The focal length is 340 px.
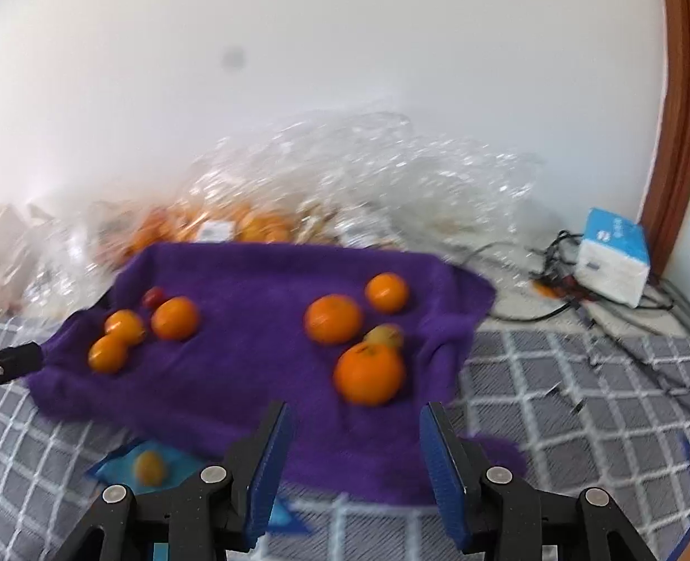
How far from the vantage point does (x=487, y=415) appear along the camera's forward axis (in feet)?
0.678

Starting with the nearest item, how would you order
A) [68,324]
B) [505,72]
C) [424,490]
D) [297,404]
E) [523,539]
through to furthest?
1. [523,539]
2. [424,490]
3. [297,404]
4. [68,324]
5. [505,72]

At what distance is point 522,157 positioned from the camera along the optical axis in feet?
1.029

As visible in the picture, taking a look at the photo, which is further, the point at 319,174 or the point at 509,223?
the point at 319,174

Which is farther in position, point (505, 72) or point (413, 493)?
point (505, 72)

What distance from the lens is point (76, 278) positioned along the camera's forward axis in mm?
334

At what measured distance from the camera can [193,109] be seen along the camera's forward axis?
0.411 m

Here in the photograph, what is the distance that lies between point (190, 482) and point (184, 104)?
0.496 metres

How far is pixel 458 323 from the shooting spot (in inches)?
8.54

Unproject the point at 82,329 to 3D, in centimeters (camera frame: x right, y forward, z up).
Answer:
(-25.3, 25.6, -3.8)

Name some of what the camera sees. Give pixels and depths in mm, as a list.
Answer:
- blue-and-white box [613, 256]: 285 mm
- small yellowish fruit [386, 336]: 239 mm

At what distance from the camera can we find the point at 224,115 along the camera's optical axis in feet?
1.362

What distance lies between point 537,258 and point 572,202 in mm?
149

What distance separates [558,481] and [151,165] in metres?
0.620

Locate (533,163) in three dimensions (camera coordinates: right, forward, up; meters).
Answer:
(0.211, 0.331, 0.140)

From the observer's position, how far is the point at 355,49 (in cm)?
35.6

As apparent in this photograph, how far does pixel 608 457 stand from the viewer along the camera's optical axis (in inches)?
6.19
